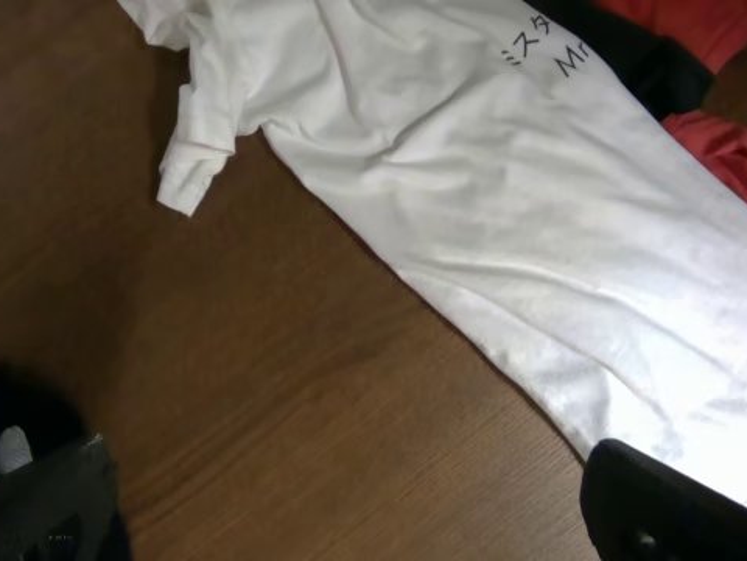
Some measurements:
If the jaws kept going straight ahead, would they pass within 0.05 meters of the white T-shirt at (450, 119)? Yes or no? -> no
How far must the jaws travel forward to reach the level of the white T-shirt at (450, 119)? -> About 9.8 inches, forward only.
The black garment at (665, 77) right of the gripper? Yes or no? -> yes
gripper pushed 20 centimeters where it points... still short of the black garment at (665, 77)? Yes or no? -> yes
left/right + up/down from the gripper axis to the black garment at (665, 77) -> Shift 7.8 inches right and 2.2 inches up.
